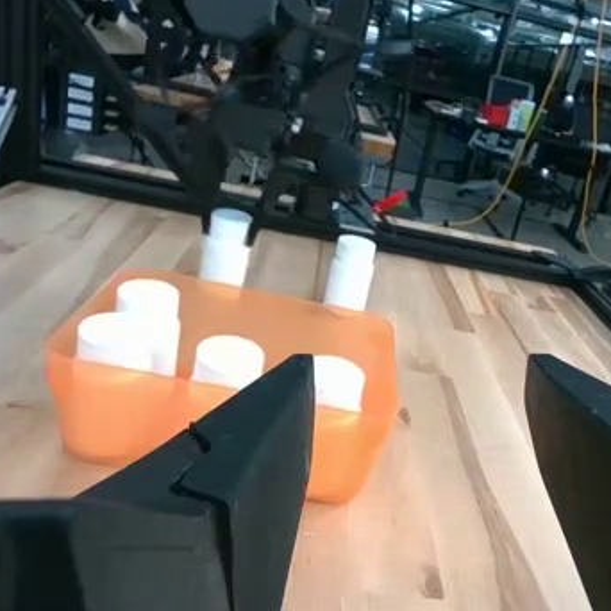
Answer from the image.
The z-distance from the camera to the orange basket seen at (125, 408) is 29.4 centimetres.
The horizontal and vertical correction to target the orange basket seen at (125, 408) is 13.8 centimetres to the left and 10.4 centimetres down.
